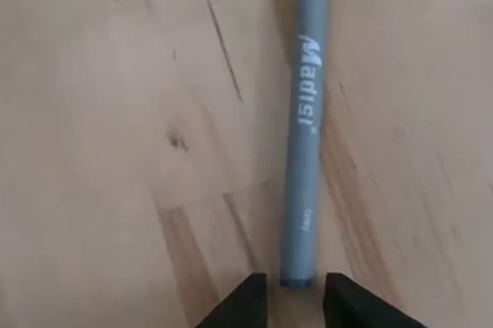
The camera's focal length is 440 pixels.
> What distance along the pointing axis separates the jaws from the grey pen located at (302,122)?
12 millimeters
